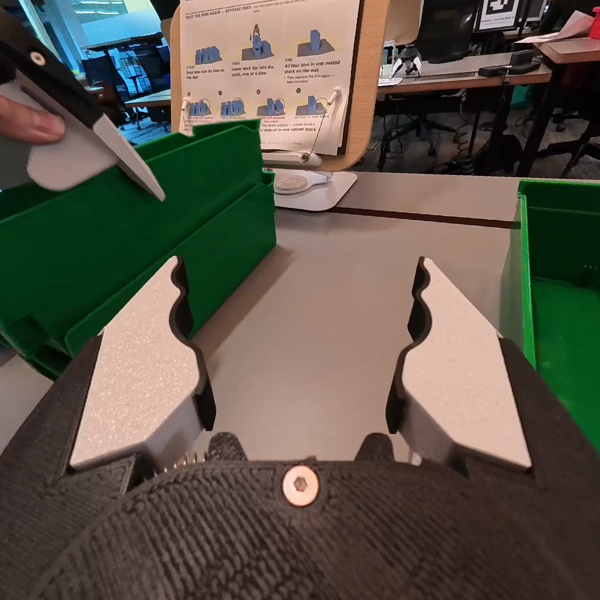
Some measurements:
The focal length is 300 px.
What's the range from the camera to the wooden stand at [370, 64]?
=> 344 millimetres.
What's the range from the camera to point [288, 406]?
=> 252 millimetres.
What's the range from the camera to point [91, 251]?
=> 202 millimetres.
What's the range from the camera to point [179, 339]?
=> 85 millimetres.
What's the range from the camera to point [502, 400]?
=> 70 millimetres.
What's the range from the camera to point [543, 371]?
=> 246 millimetres.
